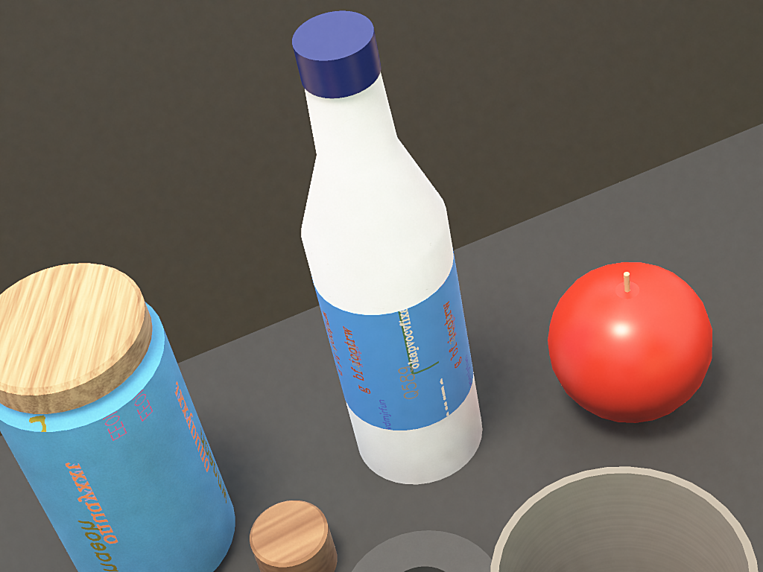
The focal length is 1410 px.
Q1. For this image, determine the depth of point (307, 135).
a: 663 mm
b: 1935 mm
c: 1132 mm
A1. c: 1132 mm

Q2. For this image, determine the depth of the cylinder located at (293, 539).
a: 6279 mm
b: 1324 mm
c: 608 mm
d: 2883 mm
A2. c: 608 mm

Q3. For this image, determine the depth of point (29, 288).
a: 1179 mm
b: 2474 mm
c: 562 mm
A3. c: 562 mm

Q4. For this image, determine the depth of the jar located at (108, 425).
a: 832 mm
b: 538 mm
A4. b: 538 mm

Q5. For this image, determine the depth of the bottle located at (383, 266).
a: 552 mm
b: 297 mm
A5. a: 552 mm

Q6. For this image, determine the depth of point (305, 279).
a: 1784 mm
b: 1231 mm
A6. b: 1231 mm

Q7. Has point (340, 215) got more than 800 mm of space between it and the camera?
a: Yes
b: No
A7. b: No

